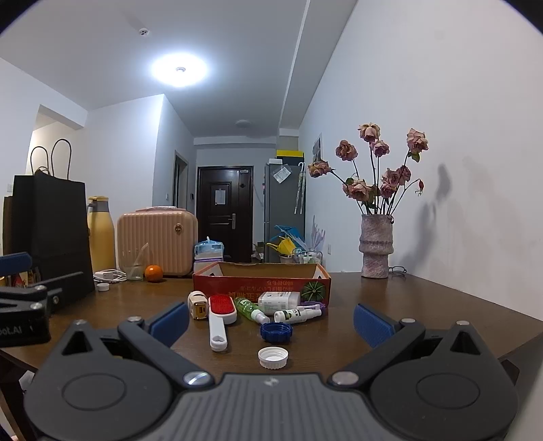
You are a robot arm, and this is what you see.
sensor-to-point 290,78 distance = 236.3 cm.
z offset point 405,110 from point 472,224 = 30.6 cm.
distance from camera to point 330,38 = 157.0 cm.
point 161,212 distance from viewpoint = 82.4 cm.
